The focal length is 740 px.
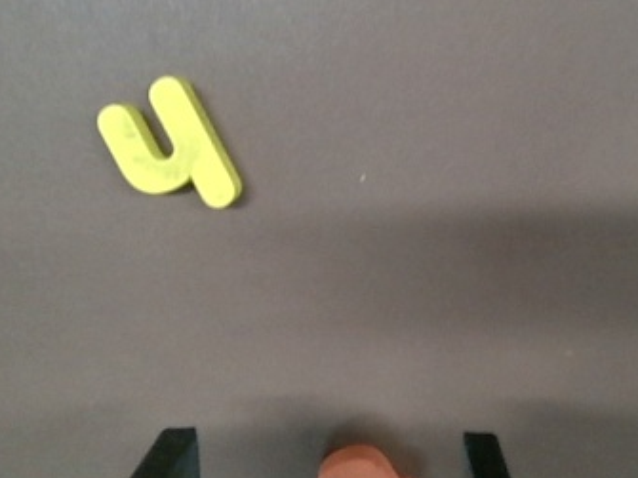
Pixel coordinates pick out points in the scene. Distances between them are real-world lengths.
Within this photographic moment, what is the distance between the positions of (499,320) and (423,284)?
0.85 inches

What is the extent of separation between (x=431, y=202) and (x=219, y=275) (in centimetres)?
5.7

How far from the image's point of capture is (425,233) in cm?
18.4

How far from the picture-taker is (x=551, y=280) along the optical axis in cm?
18.3

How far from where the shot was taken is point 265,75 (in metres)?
0.181

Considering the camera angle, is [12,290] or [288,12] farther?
[12,290]

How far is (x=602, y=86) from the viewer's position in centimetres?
17.2

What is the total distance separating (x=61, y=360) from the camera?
7.93 inches

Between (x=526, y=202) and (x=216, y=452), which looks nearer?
(x=526, y=202)

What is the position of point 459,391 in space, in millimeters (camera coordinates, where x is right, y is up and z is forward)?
(37, -39, 191)

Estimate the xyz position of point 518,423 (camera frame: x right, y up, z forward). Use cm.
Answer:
(5.2, -4.8, 19.1)

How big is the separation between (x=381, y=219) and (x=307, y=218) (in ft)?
0.061

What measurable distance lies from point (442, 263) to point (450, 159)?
0.087 ft

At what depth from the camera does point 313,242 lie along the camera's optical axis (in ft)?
0.616

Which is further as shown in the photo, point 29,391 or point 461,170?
point 29,391

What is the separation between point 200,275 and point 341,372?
44mm

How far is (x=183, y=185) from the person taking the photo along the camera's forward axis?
18.2 centimetres

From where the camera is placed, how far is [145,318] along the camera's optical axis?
0.197m

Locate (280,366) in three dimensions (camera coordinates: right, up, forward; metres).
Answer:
(-0.010, -0.033, 0.195)

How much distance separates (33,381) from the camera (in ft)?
0.668

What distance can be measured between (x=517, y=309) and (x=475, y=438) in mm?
46
